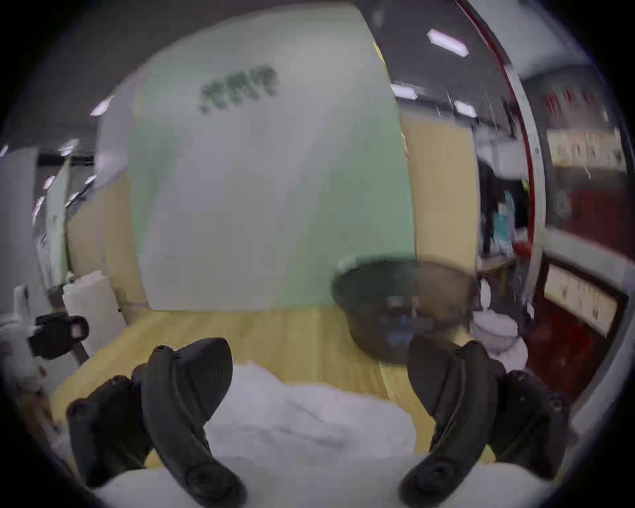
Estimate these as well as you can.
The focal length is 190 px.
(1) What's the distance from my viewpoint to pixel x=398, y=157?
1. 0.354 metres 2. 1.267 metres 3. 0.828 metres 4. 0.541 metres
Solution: 4
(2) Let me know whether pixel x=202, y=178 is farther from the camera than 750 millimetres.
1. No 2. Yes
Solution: 1
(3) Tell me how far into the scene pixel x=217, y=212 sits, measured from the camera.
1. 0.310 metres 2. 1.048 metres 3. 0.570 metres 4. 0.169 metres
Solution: 3
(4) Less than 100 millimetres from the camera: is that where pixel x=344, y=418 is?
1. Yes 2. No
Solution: 2
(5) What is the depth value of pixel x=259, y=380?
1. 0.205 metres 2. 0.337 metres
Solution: 2
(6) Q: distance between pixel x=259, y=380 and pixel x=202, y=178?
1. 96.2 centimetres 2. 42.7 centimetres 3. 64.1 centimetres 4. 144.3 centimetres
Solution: 3
